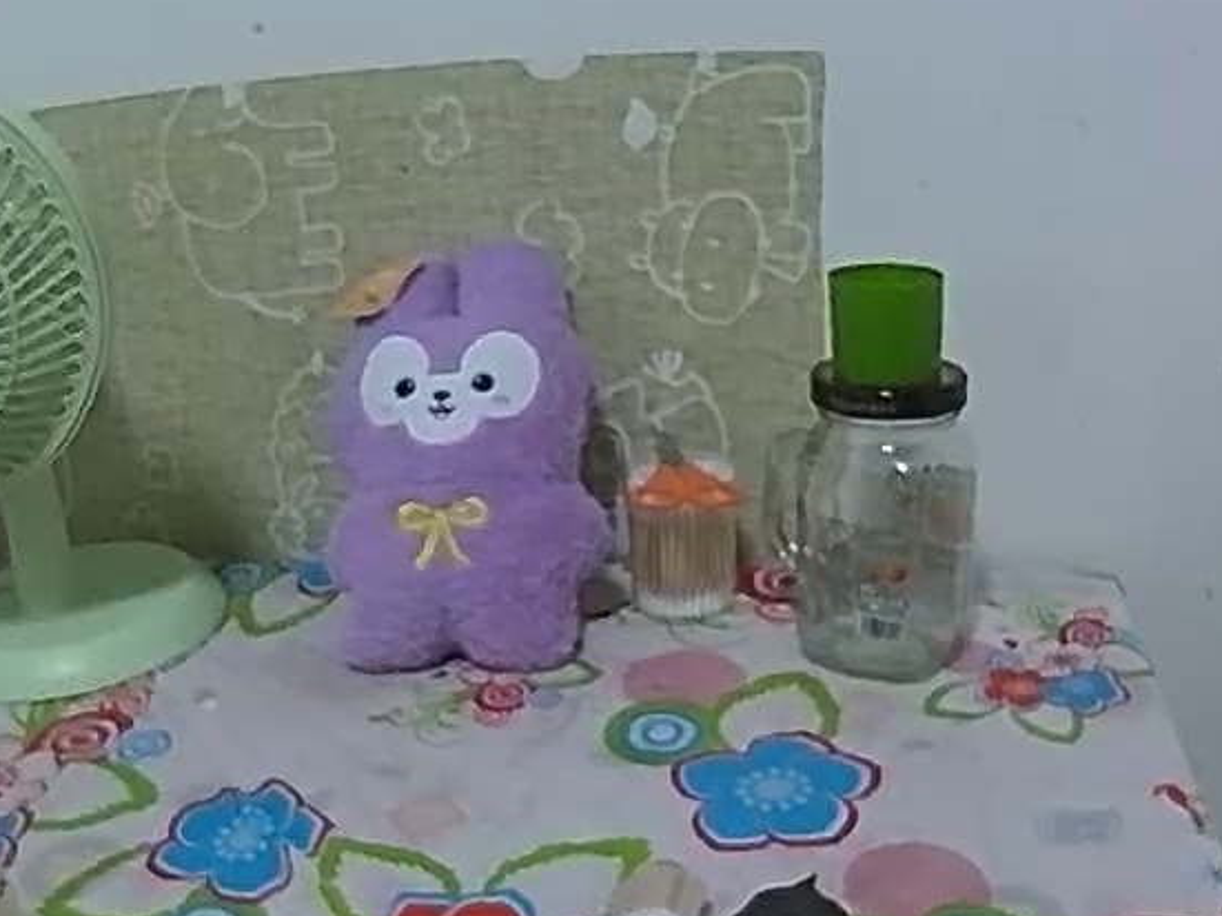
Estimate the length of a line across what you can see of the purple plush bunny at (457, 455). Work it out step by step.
Physical span ≈ 12.1 cm
Endpoints: (335, 455), (579, 455)
Apparent span = 579 - 335 = 244 px
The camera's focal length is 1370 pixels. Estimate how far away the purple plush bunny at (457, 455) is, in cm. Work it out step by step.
Distance from the camera = focal length · physical span / apparent span = 1370 · 12.1 / 244 = 67.9 cm
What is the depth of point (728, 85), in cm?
66.2
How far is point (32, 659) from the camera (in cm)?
66.7
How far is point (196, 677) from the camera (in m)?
0.676
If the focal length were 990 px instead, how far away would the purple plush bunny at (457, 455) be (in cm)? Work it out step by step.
Distance from the camera = focal length · physical span / apparent span = 990 · 12.1 / 244 = 49.1 cm
